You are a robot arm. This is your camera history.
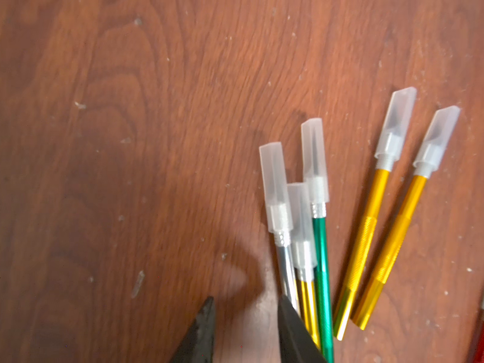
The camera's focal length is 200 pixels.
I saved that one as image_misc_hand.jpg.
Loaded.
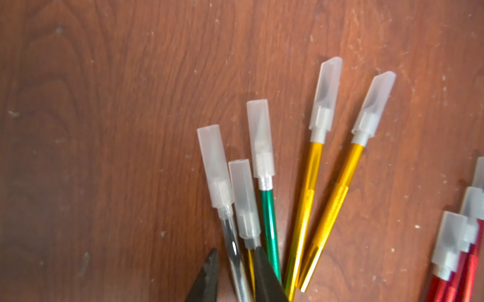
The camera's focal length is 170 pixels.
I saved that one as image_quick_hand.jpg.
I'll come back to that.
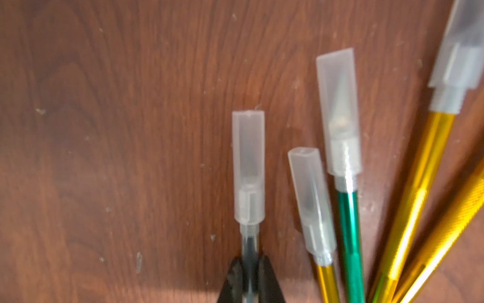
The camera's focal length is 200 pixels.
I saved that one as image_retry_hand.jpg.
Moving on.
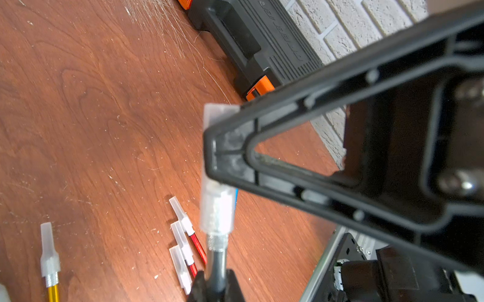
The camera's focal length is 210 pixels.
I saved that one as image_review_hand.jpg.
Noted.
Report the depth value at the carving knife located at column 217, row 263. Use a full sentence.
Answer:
The carving knife located at column 217, row 263 is at a depth of 2.9 inches.
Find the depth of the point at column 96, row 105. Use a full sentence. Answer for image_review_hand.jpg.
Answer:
The point at column 96, row 105 has a depth from the camera of 9.1 inches.
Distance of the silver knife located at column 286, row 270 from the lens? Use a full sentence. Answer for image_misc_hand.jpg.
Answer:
The silver knife located at column 286, row 270 lies at roughly 4.0 inches from the camera.
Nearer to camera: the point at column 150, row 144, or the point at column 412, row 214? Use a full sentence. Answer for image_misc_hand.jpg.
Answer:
Out of the point at column 150, row 144 and the point at column 412, row 214, closest to the camera is the point at column 150, row 144.
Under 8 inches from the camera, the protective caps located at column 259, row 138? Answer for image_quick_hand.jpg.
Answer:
Yes.
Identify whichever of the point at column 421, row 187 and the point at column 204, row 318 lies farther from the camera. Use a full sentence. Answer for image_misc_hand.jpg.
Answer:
Of the point at column 421, row 187 and the point at column 204, row 318, the one with the larger depth is the point at column 421, row 187.
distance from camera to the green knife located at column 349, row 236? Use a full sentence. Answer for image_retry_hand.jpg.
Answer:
The green knife located at column 349, row 236 sits 3.2 inches from the camera.
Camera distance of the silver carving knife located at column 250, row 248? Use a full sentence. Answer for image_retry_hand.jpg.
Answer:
From the lens, the silver carving knife located at column 250, row 248 is about 3.5 inches away.
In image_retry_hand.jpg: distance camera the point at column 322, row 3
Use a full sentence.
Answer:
Relative to the camera, the point at column 322, row 3 sits at a depth of 2.8 inches.
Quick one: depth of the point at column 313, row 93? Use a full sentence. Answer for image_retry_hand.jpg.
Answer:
From where the picture was taken, the point at column 313, row 93 is about 3.0 inches away.
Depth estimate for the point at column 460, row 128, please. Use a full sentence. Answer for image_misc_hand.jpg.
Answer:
The z-distance from the camera to the point at column 460, row 128 is 5.7 inches.
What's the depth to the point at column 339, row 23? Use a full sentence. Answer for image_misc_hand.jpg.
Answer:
The camera sees the point at column 339, row 23 at a depth of 4.8 inches.
